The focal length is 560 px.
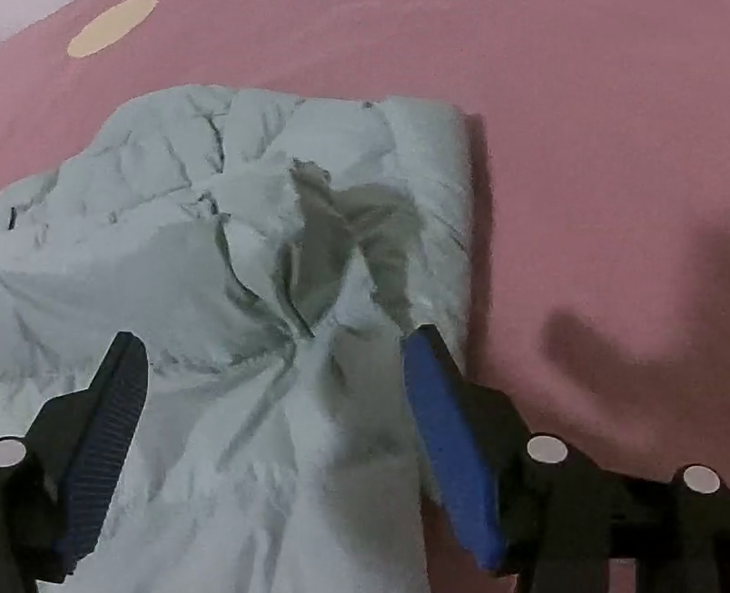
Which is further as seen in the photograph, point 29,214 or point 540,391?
point 29,214

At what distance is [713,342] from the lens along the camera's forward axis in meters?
0.172

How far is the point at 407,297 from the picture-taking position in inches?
7.97

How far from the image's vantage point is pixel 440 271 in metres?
0.204

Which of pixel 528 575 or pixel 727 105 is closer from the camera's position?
pixel 528 575

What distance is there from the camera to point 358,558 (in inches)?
6.26

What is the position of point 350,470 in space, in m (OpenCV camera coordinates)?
(-0.003, 0.057, 0.176)

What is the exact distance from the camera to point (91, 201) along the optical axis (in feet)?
0.954

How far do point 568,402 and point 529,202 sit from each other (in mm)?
88

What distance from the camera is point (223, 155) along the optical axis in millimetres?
278

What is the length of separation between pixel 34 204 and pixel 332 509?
0.910 ft

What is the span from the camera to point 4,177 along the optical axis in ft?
1.207

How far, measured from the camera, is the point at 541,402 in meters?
0.182

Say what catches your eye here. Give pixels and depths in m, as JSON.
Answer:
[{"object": "jacket", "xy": [180, 321], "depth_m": 0.204}]

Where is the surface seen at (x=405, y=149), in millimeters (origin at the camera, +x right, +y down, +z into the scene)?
(18, -63, 237)

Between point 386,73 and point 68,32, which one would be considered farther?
point 68,32

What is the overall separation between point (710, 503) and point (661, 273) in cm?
14.1

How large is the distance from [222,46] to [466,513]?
0.376 metres
